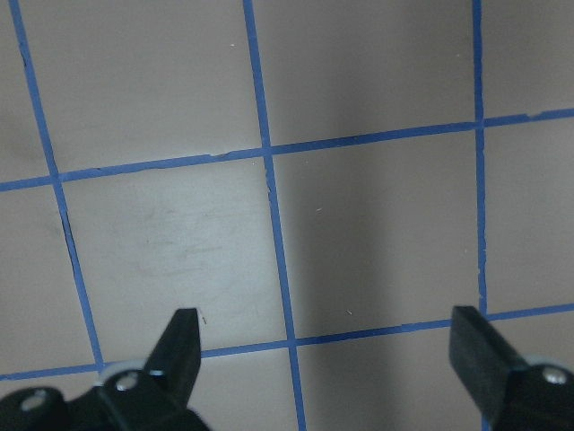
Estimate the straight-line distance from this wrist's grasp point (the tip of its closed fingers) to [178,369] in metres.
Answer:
0.060

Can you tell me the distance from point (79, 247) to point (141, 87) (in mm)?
198

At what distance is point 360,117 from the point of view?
46.4 cm

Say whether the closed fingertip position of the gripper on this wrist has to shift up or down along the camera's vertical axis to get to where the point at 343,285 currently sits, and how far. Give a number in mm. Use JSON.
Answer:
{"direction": "down", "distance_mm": 48}

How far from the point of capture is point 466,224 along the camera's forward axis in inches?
19.46

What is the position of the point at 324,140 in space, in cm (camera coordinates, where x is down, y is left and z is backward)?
(-8.2, -3.3, -46.9)

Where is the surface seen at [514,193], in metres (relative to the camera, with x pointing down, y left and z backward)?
(-0.024, -0.256, -0.488)

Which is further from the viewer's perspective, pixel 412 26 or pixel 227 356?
pixel 227 356

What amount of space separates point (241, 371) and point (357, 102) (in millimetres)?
353

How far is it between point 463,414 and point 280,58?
0.500 meters

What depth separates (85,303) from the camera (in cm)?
50.3

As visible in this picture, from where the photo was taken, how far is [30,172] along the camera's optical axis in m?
0.468

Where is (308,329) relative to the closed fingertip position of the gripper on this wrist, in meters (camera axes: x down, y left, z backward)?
(0.104, -0.007, -0.359)

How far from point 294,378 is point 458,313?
43.4 centimetres

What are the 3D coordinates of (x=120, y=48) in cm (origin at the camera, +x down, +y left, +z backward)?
(-17.4, 18.3, -44.2)

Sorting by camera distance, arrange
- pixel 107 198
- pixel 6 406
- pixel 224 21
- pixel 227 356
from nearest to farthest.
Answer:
pixel 6 406 → pixel 224 21 → pixel 107 198 → pixel 227 356

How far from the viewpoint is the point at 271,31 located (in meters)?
0.443

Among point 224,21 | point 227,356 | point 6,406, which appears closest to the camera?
point 6,406

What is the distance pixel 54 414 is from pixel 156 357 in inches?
1.03

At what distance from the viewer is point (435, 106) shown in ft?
1.523

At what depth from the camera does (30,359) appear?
0.517 meters

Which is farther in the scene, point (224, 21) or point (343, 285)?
point (343, 285)

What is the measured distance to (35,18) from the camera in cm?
43.3

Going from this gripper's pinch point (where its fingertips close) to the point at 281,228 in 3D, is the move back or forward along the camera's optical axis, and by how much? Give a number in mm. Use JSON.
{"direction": "forward", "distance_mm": 330}

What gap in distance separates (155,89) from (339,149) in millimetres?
210

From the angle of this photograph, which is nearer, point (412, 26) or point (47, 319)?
point (412, 26)

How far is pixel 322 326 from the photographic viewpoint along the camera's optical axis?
0.517m
